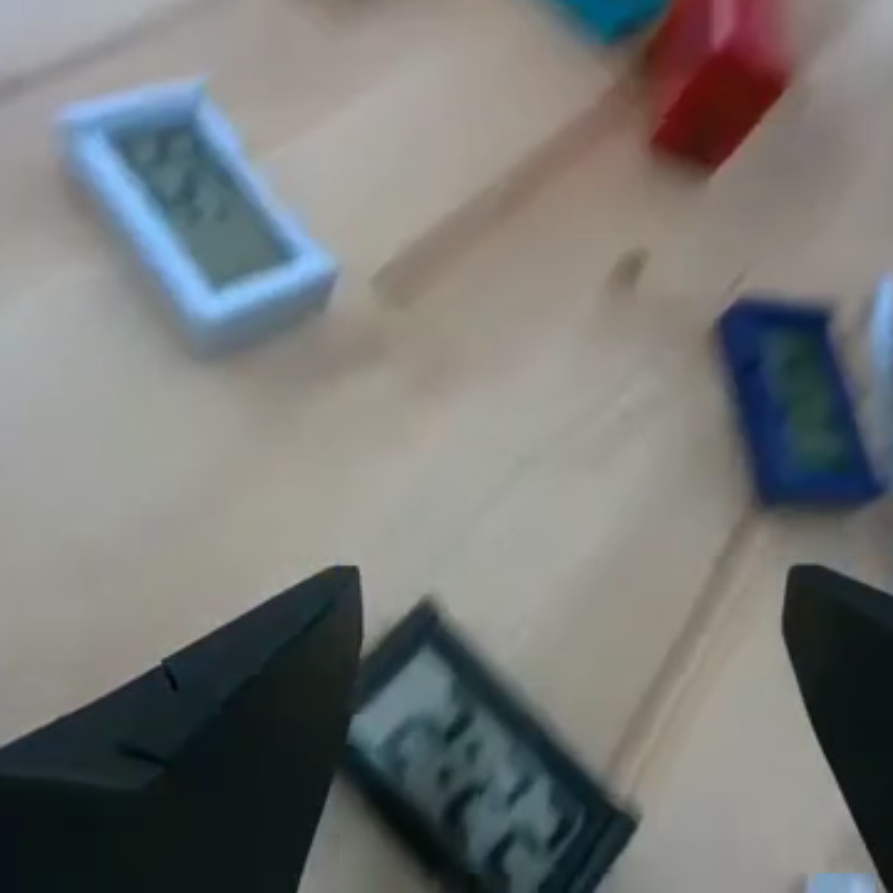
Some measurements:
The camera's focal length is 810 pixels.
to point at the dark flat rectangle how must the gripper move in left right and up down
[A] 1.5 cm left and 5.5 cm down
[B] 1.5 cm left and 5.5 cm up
A
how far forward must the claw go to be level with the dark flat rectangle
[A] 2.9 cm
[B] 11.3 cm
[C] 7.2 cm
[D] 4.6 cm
A
